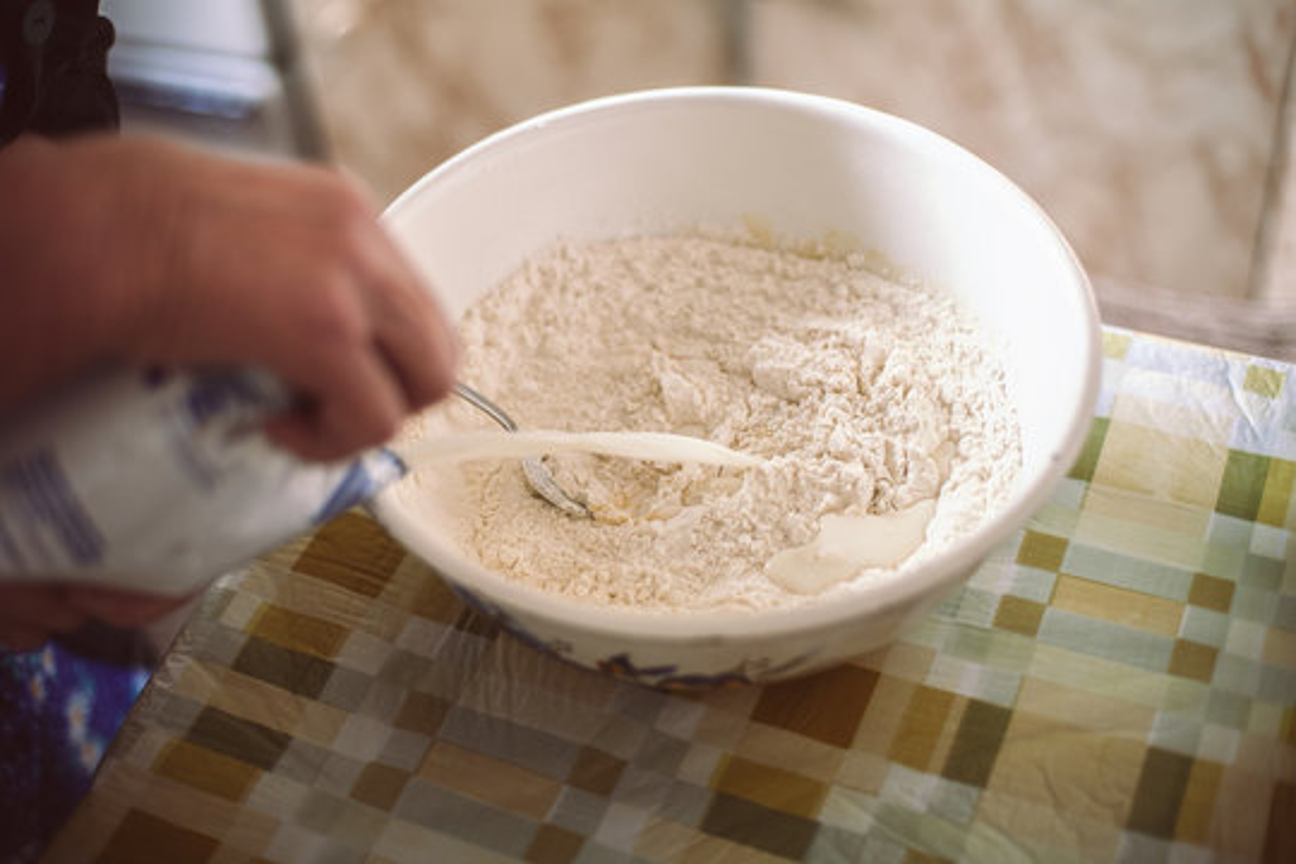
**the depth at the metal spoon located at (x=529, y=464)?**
The metal spoon located at (x=529, y=464) sits 78.4 cm from the camera.

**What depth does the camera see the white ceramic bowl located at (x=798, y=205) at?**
The white ceramic bowl located at (x=798, y=205) sits 86.9 cm from the camera.

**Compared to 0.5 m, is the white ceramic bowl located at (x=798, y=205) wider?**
no

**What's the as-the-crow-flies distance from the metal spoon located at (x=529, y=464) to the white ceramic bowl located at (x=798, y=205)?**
Measured point to point, the metal spoon located at (x=529, y=464) and the white ceramic bowl located at (x=798, y=205) are 18.7 cm apart.

